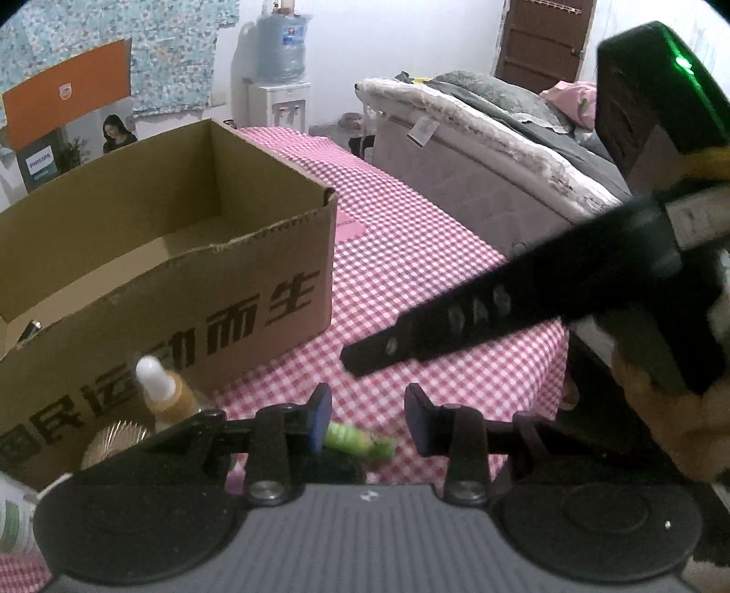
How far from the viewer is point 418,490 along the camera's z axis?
2.39 inches

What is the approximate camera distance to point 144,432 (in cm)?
13.6

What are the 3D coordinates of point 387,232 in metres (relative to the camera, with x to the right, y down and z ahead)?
(0.020, -0.079, 0.336)

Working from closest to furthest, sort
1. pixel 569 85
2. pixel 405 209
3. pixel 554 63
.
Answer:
pixel 405 209 < pixel 569 85 < pixel 554 63

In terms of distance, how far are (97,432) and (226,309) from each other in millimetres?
113

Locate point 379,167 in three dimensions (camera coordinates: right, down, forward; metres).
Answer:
(0.030, -0.357, 0.798)

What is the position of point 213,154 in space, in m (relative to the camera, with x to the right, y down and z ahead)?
(-0.151, -0.154, 0.285)

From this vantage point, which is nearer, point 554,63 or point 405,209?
point 405,209

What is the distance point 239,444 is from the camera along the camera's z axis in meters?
0.09

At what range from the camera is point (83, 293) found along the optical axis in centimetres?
24.2

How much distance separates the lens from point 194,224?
12.59 inches

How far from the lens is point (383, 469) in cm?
18.2

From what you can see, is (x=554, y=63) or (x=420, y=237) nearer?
(x=420, y=237)

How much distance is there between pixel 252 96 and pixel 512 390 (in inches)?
70.37

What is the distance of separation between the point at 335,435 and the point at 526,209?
0.51m

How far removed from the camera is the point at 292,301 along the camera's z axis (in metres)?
0.20

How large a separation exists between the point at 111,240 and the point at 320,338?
242 millimetres

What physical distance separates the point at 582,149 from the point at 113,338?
847mm

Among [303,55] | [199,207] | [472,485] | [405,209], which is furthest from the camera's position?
[303,55]

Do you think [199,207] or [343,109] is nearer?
[199,207]

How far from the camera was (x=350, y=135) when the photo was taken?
1761mm

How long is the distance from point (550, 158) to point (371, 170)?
29.2 centimetres

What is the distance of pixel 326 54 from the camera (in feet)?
4.91
